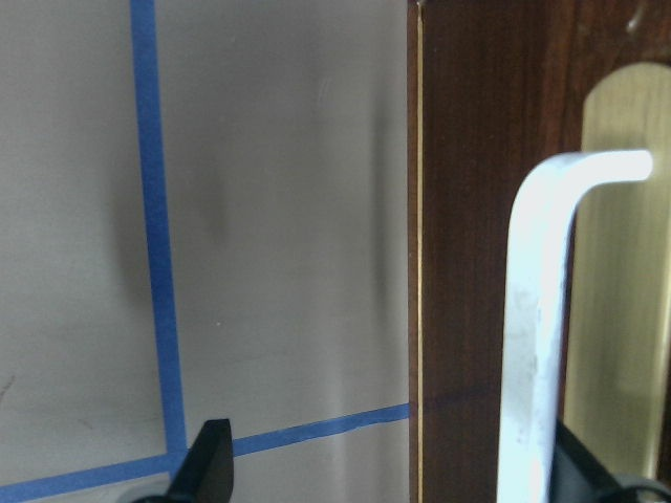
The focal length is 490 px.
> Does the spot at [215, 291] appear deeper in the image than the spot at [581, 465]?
yep
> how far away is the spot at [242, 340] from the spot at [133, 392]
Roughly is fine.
around 57 mm
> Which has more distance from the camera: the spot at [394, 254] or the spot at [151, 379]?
the spot at [394, 254]
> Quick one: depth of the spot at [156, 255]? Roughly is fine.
around 229 mm
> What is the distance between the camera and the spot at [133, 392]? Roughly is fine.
around 235 mm
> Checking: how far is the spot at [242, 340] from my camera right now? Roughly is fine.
around 252 mm
